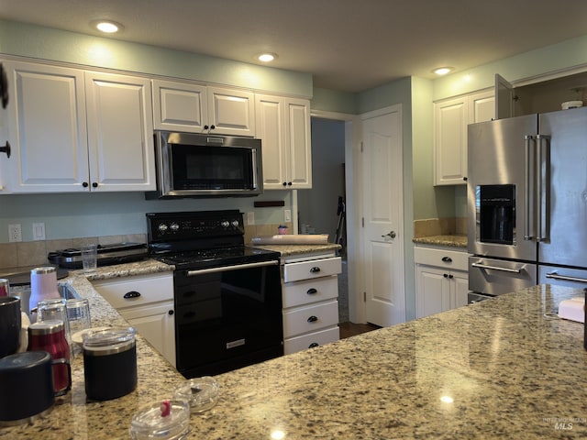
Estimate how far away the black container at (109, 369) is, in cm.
78.5
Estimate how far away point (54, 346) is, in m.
0.816
